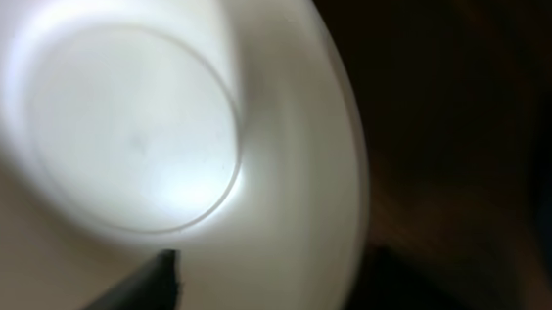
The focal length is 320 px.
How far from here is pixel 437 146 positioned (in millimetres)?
139

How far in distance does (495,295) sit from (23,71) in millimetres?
246

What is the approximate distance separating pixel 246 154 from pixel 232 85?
2.9cm

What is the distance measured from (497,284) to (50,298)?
22.0 cm

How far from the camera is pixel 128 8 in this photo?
0.119m

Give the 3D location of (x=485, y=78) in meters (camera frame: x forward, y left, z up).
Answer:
(0.130, -0.085, 0.031)

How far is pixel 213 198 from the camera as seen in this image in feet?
0.472

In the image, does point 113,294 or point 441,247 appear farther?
point 441,247

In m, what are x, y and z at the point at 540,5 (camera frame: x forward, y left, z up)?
(0.121, -0.100, 0.057)

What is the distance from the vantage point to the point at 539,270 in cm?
16.0

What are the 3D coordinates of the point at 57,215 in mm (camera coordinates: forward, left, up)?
(145, 103, -29)

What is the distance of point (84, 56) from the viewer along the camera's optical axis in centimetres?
12.6

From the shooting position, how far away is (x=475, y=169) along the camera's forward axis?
0.469 feet

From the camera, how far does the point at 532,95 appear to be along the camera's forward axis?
0.434 feet

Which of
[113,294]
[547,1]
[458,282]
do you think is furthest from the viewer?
[458,282]

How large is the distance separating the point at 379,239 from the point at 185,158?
0.325ft

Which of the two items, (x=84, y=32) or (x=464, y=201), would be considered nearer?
(x=84, y=32)

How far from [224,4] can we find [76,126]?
0.083 metres

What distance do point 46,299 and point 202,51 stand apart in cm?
13.7

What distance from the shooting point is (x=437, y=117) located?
0.135 metres

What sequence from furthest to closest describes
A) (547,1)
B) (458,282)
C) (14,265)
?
(458,282) → (14,265) → (547,1)

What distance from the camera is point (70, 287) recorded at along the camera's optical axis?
151mm

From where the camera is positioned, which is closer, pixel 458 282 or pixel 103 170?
pixel 103 170
